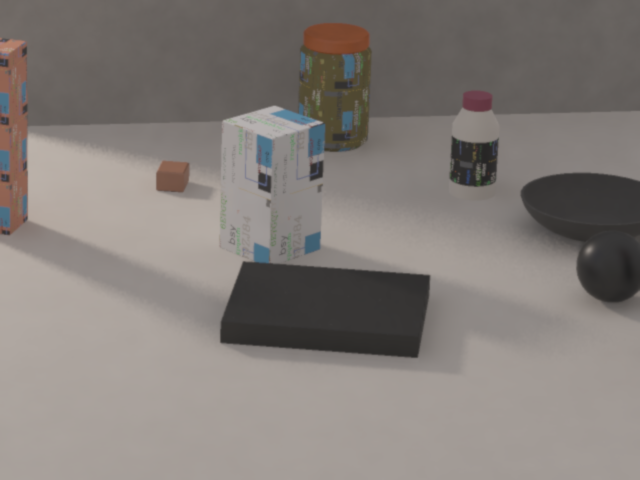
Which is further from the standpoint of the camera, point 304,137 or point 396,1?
point 396,1

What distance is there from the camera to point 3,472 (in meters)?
2.048

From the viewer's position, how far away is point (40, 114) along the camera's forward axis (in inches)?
113.15

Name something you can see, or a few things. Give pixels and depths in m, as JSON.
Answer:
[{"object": "bowl", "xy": [584, 204], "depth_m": 2.629}, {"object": "block", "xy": [172, 176], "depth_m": 2.640}]

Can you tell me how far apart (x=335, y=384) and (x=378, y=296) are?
15.2 cm

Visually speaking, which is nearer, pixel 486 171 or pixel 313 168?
pixel 313 168

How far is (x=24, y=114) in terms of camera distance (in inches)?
98.90

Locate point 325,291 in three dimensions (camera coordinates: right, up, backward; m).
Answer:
(0.005, -0.047, -2.359)

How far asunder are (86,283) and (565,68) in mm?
777

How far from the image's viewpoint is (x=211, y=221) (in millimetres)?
2574

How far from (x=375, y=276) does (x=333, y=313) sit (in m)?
0.098

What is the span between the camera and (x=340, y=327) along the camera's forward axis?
89.91 inches

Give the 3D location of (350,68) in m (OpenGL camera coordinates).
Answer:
(0.032, 0.180, -2.741)

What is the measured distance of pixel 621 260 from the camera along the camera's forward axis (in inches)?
93.55

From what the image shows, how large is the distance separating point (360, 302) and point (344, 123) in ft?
1.510

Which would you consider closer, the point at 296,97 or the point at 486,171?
the point at 486,171

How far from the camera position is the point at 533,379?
7.376ft

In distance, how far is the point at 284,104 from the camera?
2.921 m
